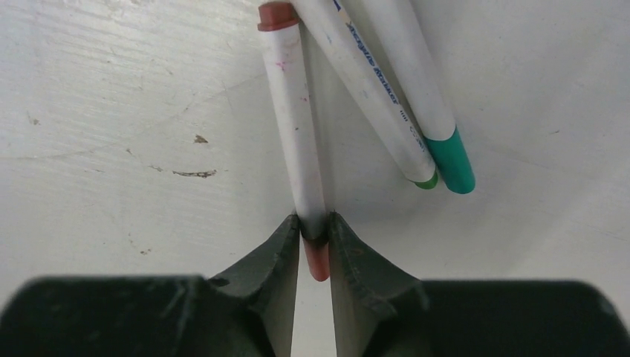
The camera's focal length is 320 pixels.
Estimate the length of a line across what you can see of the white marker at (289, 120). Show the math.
Physical size ≈ 1.2 cm
Edge pixels: (277, 122), (311, 117)
Size in pixels = √((311 - 277)² + (122 - 117)²) = 34 px
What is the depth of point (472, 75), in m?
0.117
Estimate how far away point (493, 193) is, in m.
0.147
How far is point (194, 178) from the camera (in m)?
0.137
